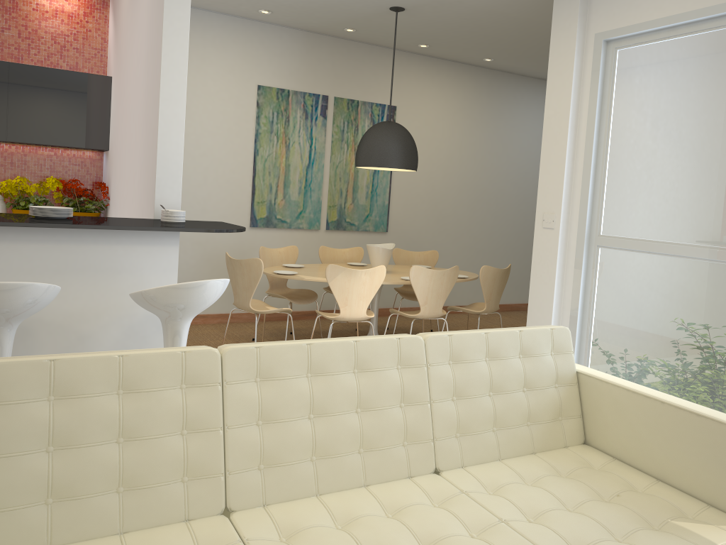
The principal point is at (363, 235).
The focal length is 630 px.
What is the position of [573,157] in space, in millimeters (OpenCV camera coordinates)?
(1556, -576, 4630)

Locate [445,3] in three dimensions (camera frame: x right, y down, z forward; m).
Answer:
(0.74, -2.07, 5.61)

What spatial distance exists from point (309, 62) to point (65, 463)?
5.76m

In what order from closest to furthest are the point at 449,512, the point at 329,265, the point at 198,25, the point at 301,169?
the point at 449,512
the point at 329,265
the point at 198,25
the point at 301,169

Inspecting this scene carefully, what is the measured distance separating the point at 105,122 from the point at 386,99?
3197 mm

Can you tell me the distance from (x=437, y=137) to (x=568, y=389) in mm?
5460

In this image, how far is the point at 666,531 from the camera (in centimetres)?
201

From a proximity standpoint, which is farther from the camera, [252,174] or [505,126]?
[505,126]

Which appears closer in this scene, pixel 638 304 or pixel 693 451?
pixel 693 451

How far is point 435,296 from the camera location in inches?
209

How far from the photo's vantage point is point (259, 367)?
204 centimetres

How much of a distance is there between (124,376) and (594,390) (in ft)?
6.15

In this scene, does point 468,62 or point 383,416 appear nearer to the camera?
point 383,416

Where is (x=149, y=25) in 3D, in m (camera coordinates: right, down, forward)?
(-1.39, -1.37, 4.11)

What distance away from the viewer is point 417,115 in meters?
7.64

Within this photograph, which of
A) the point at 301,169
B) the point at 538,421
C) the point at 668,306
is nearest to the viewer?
the point at 538,421

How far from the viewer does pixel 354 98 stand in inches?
284

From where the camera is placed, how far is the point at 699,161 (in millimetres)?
3866

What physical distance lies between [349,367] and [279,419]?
31 centimetres

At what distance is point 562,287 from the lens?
185 inches

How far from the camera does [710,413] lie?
224 cm

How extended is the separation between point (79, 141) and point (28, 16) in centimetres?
120

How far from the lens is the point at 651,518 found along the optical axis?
209 cm
